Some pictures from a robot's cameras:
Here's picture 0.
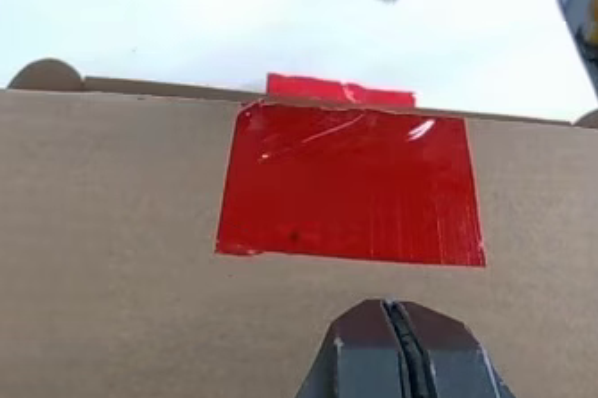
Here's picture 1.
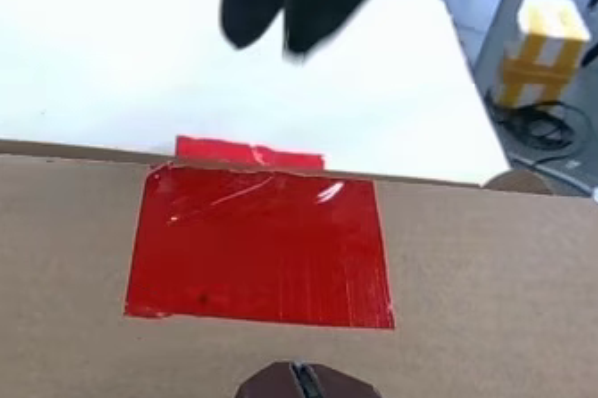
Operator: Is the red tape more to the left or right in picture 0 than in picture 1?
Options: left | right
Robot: right
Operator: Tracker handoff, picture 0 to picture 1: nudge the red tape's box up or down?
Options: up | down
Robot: down
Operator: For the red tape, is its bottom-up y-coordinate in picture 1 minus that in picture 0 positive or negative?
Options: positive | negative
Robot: negative
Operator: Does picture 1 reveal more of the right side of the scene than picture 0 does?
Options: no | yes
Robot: yes
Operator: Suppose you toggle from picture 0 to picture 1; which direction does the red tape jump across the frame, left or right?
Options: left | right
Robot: left
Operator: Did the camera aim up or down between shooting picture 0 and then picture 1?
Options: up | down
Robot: up
